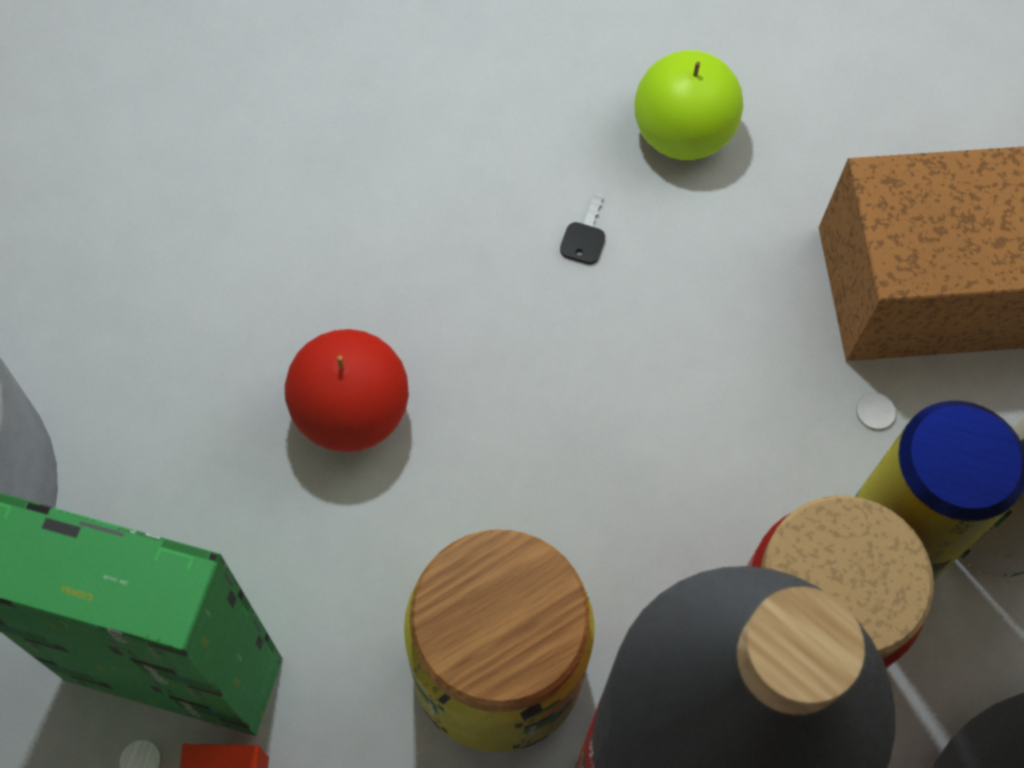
Looking through the camera, the key at pixel (584, 236) is about 29.8 inches away.
From where the picture was taken, the box at pixel (133, 615) is about 19.6 inches away.
From the look of it, the jar at pixel (498, 639) is 22.4 inches from the camera.
Seen from the camera, pixel (349, 619) lies at a depth of 26.5 inches.
